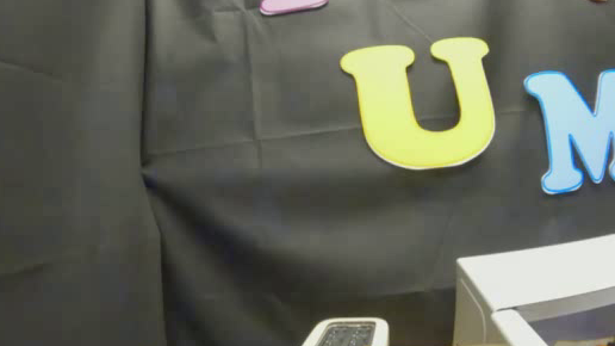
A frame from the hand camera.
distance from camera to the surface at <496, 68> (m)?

0.803 m.

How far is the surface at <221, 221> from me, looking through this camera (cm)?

82.8 cm.

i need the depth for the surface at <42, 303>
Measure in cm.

46.7 cm.

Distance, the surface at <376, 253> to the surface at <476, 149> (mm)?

338 mm.

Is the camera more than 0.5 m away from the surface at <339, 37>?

Yes.

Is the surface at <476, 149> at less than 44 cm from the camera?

No.

